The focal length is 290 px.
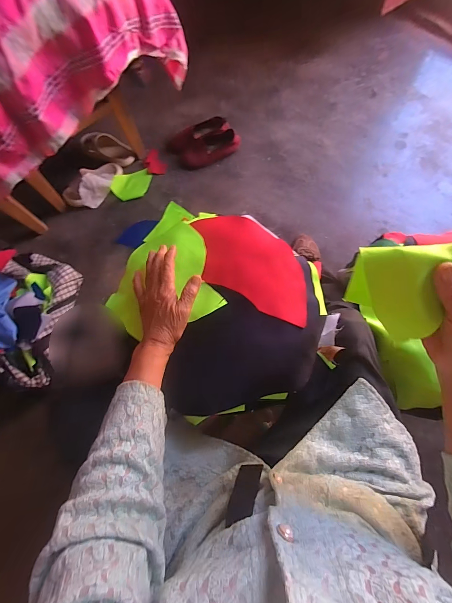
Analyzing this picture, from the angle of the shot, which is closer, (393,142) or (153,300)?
(153,300)

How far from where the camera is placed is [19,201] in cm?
90.6

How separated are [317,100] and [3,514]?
2064 mm

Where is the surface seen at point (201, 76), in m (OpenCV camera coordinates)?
(-0.103, -0.941, 1.218)

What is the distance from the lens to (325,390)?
490mm

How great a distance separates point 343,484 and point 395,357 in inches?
10.59

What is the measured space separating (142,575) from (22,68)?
0.85 m

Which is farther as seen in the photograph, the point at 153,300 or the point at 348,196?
the point at 348,196

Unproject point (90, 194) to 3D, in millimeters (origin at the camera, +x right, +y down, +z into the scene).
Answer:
(-481, -380, 1032)

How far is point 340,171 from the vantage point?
1.08 m

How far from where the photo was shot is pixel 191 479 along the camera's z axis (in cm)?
43.5

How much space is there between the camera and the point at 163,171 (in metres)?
1.09

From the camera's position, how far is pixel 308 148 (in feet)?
3.66

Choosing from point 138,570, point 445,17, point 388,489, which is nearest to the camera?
point 138,570

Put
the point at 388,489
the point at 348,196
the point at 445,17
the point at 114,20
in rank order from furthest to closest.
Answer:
the point at 445,17
the point at 348,196
the point at 114,20
the point at 388,489

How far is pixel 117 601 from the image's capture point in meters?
0.22

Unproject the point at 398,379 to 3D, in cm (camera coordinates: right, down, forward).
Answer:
(32.4, 14.6, 54.6)

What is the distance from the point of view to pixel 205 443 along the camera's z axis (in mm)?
459

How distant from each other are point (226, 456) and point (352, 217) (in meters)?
0.91

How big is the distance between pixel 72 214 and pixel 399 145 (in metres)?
1.25

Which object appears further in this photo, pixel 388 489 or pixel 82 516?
pixel 388 489

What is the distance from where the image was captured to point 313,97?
118.9 centimetres

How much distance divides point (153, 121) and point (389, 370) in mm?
1170
